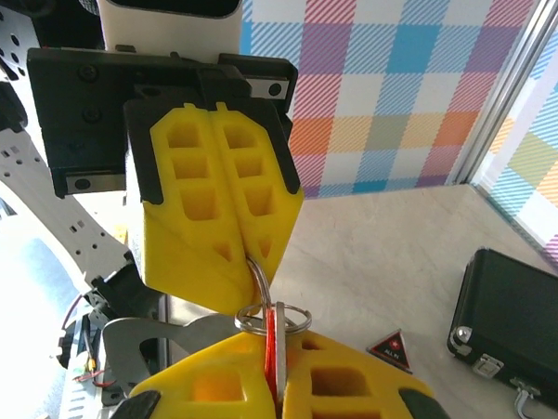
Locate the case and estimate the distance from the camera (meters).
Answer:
(522, 318), 0.527 meters

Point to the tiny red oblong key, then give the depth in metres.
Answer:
[277, 346], 0.073 metres

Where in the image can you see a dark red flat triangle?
(390, 349)

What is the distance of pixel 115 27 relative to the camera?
0.412 ft

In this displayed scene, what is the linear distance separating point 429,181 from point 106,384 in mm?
832

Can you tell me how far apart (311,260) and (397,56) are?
1.357ft

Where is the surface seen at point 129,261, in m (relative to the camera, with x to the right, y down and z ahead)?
(-0.184, 0.064, 0.445)

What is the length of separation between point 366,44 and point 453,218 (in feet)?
1.331

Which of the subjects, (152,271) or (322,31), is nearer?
(152,271)

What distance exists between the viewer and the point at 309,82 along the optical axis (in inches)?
26.60

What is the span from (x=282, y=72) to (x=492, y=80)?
79.7 centimetres

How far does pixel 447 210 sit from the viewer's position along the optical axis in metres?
0.807

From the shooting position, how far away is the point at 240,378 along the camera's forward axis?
0.227ft

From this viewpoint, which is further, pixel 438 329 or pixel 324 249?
pixel 324 249

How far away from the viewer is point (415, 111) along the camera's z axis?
2.569ft

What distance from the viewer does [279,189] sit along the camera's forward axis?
115 mm

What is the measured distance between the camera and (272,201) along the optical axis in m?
0.114

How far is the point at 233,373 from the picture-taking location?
0.230 feet

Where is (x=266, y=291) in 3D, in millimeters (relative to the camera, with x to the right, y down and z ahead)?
(-4, 22, 97)

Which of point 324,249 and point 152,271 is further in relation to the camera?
point 324,249
